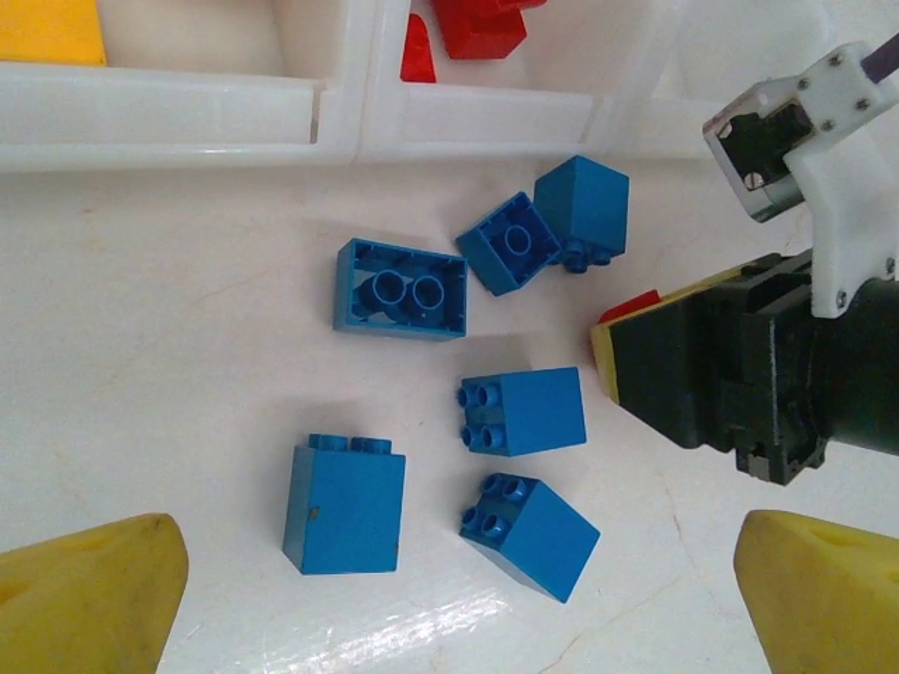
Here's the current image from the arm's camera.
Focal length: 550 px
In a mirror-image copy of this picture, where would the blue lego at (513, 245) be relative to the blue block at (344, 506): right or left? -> left
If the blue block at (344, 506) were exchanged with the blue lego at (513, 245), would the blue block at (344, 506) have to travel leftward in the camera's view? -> no
